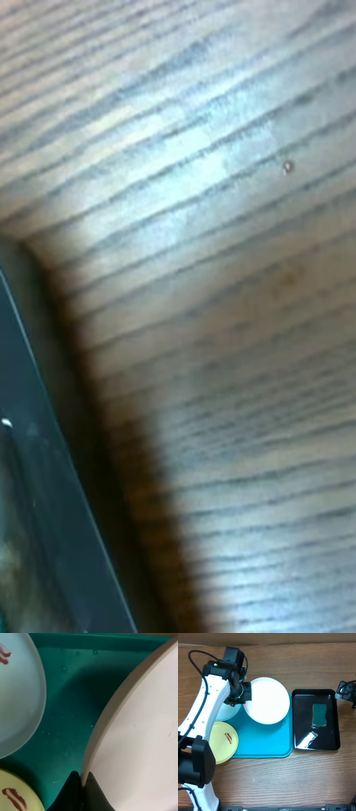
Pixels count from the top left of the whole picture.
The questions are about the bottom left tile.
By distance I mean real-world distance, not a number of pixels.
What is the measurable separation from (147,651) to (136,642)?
0.020m

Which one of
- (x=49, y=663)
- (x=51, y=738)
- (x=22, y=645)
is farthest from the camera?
(x=51, y=738)

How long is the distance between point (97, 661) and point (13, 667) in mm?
99

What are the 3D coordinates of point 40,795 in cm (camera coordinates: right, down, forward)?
(-7.1, 10.9, 23.3)

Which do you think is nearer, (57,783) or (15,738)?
(15,738)

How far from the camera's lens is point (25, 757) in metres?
0.215

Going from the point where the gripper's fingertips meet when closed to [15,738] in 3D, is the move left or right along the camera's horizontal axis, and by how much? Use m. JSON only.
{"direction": "left", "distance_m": 0.088}

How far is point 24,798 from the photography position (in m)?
0.224

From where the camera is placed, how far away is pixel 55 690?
0.656ft

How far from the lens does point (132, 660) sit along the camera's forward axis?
207mm

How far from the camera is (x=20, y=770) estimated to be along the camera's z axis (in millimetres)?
218

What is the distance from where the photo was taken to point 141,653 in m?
0.206

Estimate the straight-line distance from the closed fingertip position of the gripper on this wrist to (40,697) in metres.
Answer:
0.125

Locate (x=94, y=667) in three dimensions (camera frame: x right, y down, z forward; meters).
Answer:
(0.007, -0.068, 0.201)

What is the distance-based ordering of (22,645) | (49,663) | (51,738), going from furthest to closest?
(51,738) → (49,663) → (22,645)

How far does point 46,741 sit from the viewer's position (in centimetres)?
21.5

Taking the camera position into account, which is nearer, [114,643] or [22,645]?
[22,645]

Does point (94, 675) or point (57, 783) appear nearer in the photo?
point (94, 675)

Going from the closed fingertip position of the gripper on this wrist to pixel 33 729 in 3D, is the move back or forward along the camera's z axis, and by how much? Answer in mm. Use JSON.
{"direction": "forward", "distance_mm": 98}

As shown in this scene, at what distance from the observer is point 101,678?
8.12 inches

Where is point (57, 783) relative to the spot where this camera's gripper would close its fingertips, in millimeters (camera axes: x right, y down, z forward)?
(-41, 57, 139)

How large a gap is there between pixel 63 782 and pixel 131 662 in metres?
0.192

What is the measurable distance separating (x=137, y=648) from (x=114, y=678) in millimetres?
46

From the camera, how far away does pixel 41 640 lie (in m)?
0.179

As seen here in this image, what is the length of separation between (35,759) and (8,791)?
60 millimetres

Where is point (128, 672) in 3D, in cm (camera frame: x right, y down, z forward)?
(5.1, -6.4, 21.0)
